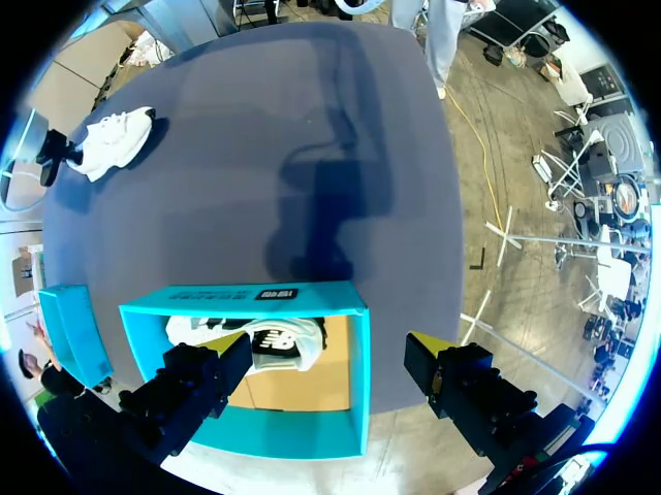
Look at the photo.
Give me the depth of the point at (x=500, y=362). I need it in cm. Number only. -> 131.1
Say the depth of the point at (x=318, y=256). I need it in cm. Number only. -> 36.1
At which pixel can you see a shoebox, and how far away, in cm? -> (x=244, y=300), 26.7 cm
